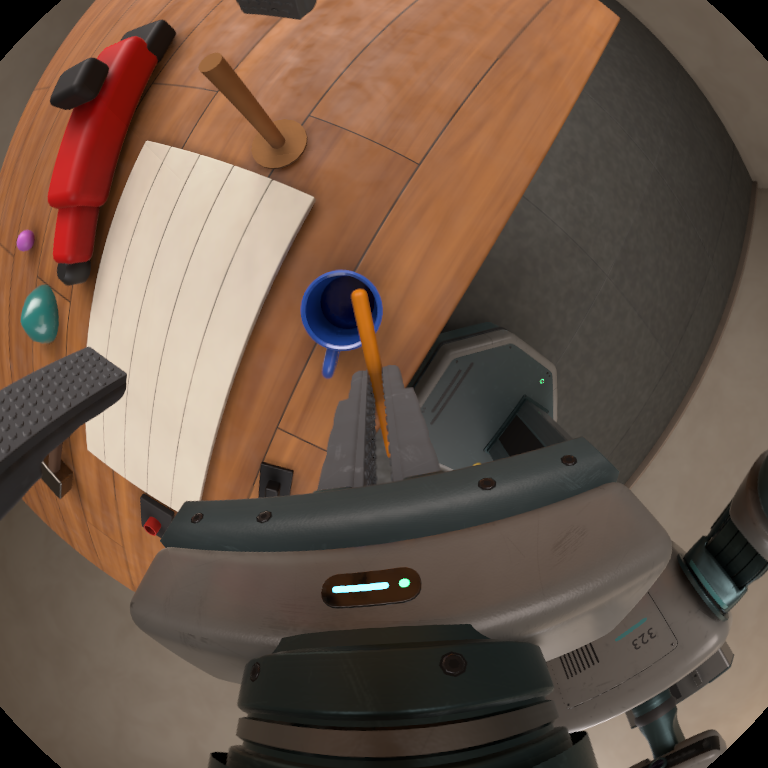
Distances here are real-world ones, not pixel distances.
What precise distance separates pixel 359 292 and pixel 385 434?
0.103 meters

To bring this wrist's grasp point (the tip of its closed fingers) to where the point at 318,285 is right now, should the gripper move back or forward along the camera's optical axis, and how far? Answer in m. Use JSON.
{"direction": "forward", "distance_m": 0.028}

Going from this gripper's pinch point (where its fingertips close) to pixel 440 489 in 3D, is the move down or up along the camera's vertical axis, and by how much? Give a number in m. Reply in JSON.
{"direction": "down", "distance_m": 0.026}

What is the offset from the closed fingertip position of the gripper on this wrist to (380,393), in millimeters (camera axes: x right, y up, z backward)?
(2, -6, 3)

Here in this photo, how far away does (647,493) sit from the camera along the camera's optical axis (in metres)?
1.409

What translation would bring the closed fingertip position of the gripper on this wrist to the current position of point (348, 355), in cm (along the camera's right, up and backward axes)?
(-3.4, 3.0, -10.9)

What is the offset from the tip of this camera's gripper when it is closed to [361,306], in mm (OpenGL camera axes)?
(-10, 47, 29)

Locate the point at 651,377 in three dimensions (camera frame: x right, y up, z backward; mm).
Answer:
(1550, 38, -1268)

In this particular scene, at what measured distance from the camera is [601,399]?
4.260ft

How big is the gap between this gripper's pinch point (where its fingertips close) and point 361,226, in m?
0.167

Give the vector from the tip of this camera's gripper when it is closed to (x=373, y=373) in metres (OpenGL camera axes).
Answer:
(-0.003, 0.007, 0.010)

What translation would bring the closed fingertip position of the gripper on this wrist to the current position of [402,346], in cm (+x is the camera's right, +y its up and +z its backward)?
(2.3, 4.0, -10.8)

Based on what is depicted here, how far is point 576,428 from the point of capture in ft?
4.441

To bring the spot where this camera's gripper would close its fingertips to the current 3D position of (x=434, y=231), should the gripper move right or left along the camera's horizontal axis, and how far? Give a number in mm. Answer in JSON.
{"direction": "right", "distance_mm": 54}

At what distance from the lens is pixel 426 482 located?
7.5 cm

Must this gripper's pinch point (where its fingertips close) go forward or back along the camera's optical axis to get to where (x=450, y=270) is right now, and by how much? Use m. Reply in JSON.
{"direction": "forward", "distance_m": 0.080}

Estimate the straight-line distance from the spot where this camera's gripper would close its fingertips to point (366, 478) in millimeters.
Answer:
110

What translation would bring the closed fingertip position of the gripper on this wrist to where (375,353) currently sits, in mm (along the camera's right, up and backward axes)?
(-2, 20, 15)
